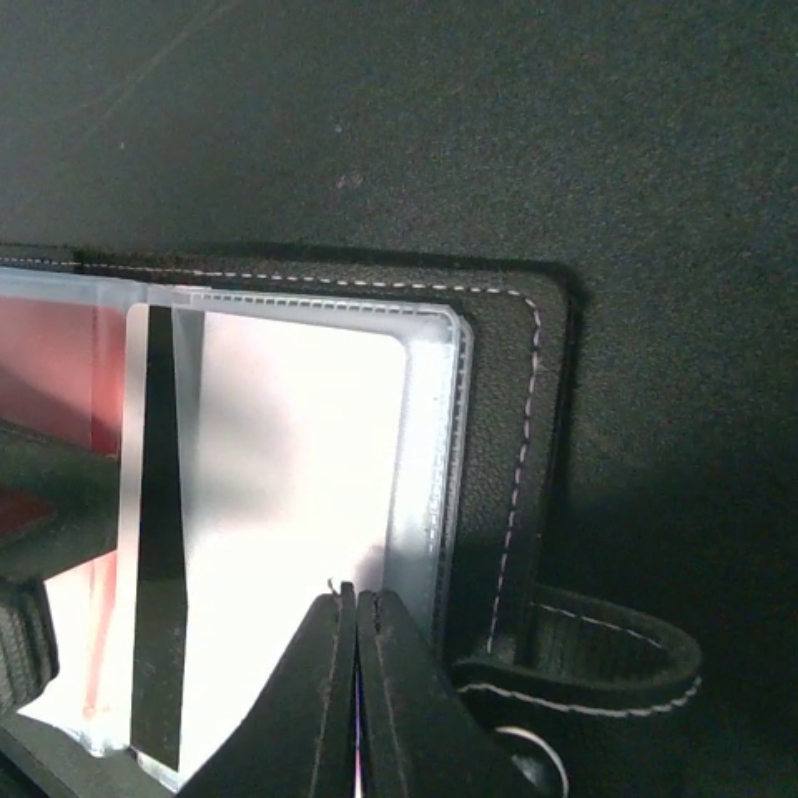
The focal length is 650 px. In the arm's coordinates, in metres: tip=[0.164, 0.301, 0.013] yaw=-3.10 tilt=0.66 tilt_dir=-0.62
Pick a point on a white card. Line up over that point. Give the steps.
White card: pixel (298, 451)
Where the gripper would land: (379, 612)
Gap right in the picture ≈ -0.008 m
Gap up in the picture ≈ 0.026 m
Picture right, in the arm's axes = (cos(yaw), sin(yaw)) = (cos(-3.10), sin(-3.10)) = (-0.999, -0.042)
Picture up, in the arm's axes = (-sin(yaw), cos(yaw)) = (0.042, -0.999)
Move = gap right × picture right + gap up × picture up = -0.008 × (-0.999, -0.042) + 0.026 × (0.042, -0.999) = (0.009, -0.026) m
Target = tip + move = (0.164, 0.301) + (0.009, -0.026) = (0.173, 0.275) m
Distance to move = √(0.009² + (-0.026)²) = 0.028 m
Lined up before the move (within 0.02 m)? 0.028 ≥ 0.02, so no
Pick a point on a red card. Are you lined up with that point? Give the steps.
Red card: pixel (32, 374)
Where the gripper would land: (379, 612)
Gap right in the picture ≈ -0.068 m
Gap up in the picture ≈ 0.038 m
Picture right, in the arm's axes = (cos(yaw), sin(yaw)) = (cos(-3.10), sin(-3.10)) = (-0.999, -0.042)
Picture up, in the arm's axes = (-sin(yaw), cos(yaw)) = (0.042, -0.999)
Move = gap right × picture right + gap up × picture up = -0.068 × (-0.999, -0.042) + 0.038 × (0.042, -0.999) = (0.070, -0.035) m
Target = tip + move = (0.164, 0.301) + (0.070, -0.035) = (0.234, 0.266) m
Distance to move = √(0.070² + (-0.035)²) = 0.078 m
Lined up (within 0.02 m)? 0.078 ≥ 0.02, so no
